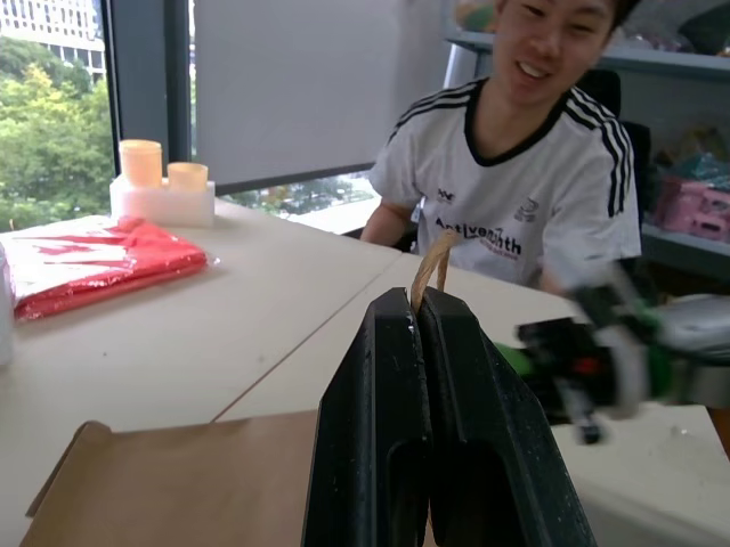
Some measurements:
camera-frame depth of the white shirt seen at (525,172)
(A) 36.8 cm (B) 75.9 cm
B
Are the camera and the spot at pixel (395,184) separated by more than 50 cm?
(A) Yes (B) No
A
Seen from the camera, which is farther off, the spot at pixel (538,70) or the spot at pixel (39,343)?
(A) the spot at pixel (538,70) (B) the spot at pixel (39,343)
A
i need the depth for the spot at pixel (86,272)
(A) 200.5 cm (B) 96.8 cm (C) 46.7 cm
C
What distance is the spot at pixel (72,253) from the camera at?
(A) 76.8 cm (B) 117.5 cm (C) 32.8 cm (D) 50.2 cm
D
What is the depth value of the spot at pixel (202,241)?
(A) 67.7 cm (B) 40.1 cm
A
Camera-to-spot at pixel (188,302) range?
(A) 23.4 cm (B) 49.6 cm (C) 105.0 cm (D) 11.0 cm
B
